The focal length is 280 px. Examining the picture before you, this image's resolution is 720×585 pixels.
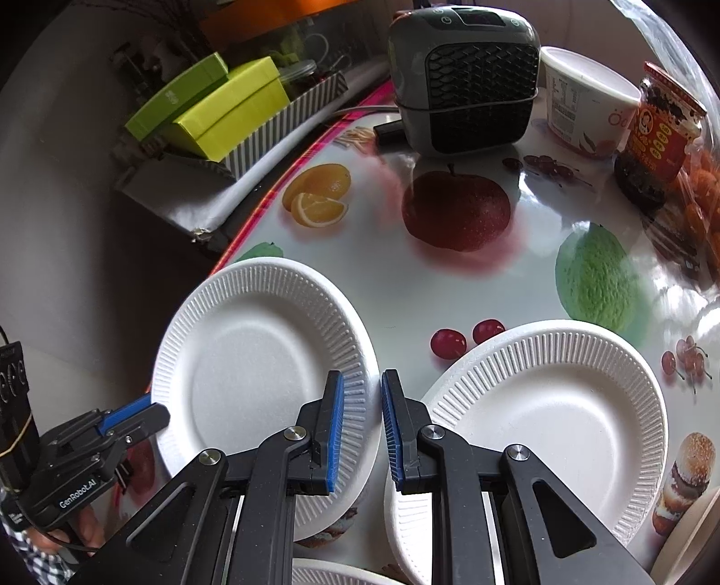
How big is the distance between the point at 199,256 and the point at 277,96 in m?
0.825

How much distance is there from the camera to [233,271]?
6.99 inches

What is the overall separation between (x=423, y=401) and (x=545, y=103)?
36.7cm

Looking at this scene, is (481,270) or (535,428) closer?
(535,428)

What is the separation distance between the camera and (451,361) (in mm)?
149

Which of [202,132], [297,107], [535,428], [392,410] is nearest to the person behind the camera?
[392,410]

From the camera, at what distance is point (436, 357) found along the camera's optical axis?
153mm

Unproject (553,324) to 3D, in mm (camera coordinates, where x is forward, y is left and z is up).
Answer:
(124, -104, -16)

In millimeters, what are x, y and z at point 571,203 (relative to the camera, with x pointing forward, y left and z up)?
(169, -169, 74)

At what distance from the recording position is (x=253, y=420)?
14.6cm

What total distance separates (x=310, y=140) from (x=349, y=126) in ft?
0.344

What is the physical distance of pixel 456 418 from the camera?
4.91 inches

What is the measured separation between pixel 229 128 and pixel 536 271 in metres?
0.368

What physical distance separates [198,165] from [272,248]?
24.8 centimetres

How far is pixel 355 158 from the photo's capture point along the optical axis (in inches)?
9.62

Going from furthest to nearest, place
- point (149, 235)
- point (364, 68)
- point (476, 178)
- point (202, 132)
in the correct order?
point (149, 235) → point (364, 68) → point (202, 132) → point (476, 178)

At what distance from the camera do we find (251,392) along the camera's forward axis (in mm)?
153

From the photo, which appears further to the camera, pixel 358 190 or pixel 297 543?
pixel 358 190

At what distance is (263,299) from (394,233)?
0.331 ft

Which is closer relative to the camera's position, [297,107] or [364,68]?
[297,107]

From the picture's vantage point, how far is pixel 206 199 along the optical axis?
1.005ft

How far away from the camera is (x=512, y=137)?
0.614 feet

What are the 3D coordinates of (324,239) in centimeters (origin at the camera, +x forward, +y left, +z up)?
(21.1, 2.7, 4.1)
